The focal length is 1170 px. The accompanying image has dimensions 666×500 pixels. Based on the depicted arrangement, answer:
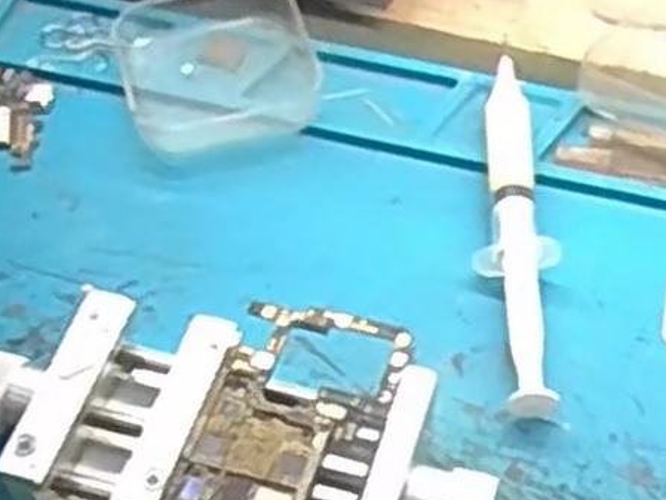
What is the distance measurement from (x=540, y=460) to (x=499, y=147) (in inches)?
4.20

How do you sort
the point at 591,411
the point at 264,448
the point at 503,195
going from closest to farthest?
1. the point at 264,448
2. the point at 591,411
3. the point at 503,195

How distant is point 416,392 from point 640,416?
0.237 ft

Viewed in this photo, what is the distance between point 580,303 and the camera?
0.348 meters

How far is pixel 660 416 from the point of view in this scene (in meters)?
0.325

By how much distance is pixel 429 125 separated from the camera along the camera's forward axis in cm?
39.3

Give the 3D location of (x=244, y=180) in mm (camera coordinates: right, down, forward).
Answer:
(-28, -22, 381)

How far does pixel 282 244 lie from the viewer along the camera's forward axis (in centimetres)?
36.7

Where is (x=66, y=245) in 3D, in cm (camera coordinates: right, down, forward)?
(-8.2, -0.1, 37.3)

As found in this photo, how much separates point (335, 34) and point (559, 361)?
159mm

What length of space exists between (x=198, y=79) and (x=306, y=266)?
8.7 cm

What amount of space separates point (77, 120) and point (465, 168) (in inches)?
5.09

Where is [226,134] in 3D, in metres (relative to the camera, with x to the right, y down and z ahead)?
(-0.034, -0.037, 0.387)

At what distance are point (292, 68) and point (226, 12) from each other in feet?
0.112

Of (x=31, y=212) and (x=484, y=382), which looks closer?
(x=484, y=382)

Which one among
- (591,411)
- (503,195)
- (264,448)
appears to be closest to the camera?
(264,448)

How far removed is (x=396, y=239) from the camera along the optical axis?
367mm

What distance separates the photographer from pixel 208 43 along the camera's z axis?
415 millimetres

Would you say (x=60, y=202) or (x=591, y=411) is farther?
(x=60, y=202)

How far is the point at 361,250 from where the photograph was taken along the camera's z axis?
1.197 ft

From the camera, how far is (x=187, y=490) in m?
0.284

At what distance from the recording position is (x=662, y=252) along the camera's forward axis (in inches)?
14.05
